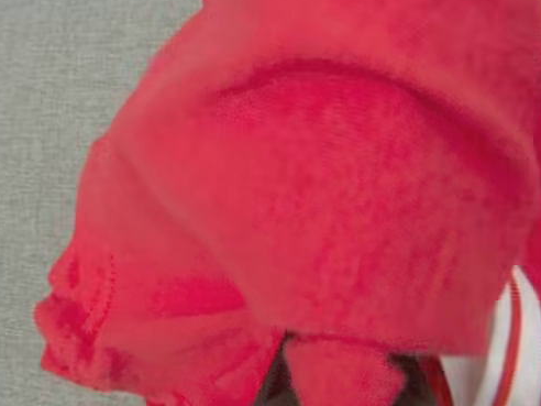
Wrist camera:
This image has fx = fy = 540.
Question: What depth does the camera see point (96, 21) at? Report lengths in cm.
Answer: 21.3 centimeters, roughly.

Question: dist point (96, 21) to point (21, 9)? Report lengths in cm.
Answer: I get 3.6 centimeters.

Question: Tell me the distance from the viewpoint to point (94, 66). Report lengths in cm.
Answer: Somewhere near 20.9 centimeters.

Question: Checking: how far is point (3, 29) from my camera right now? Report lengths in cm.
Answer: It's roughly 22.7 centimeters from the lens.

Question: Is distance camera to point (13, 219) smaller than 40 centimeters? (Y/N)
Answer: Y

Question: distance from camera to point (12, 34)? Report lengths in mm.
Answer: Approximately 225 millimeters.

